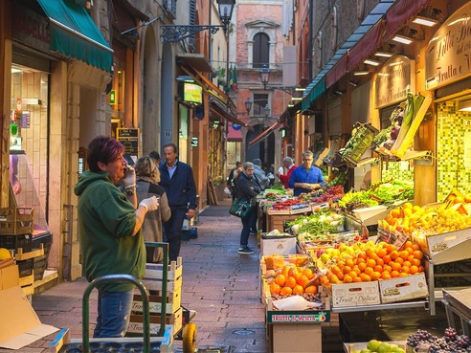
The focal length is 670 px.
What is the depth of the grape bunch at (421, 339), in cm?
504.3
